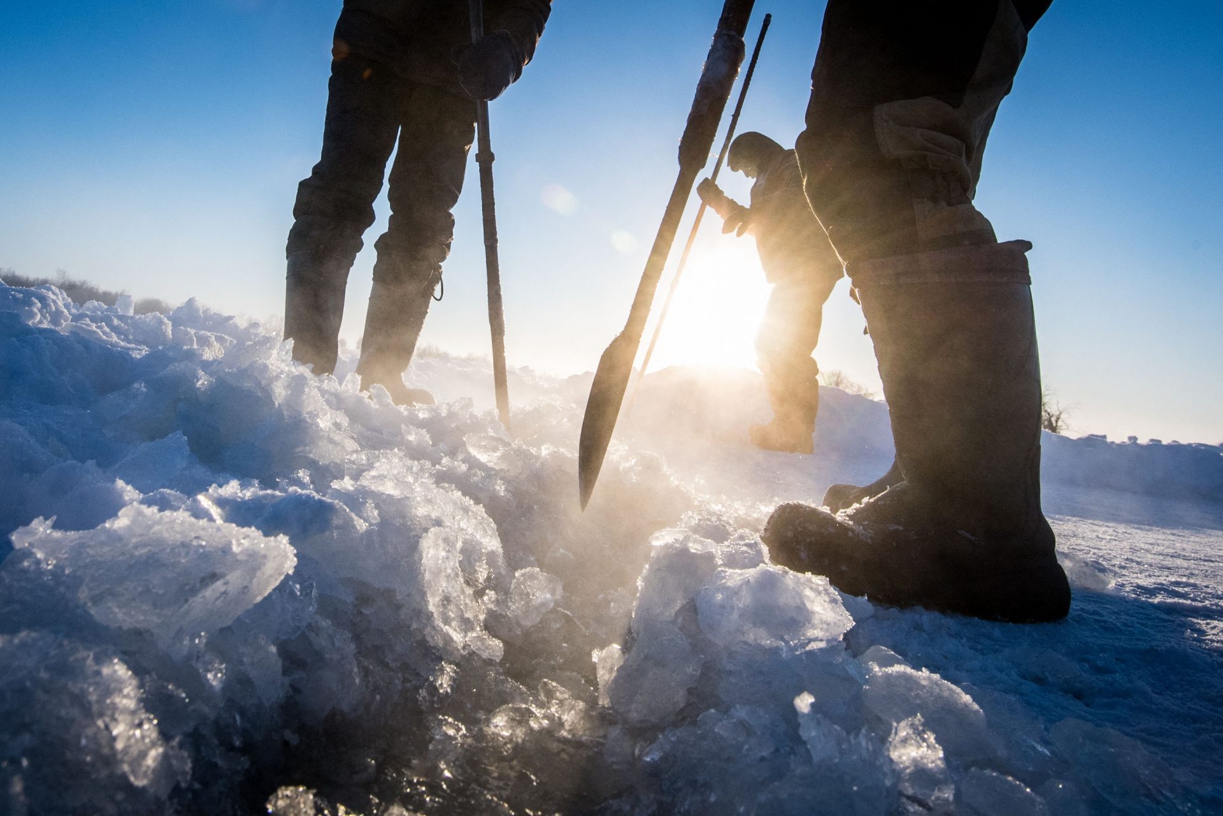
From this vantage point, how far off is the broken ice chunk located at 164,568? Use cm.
48.7 centimetres.
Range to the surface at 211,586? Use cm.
48.8 centimetres.
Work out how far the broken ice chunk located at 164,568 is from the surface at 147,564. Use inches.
0.4 inches.
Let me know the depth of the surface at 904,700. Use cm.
56.3 centimetres.
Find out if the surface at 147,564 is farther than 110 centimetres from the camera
No.
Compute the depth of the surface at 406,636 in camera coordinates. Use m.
0.594 metres.
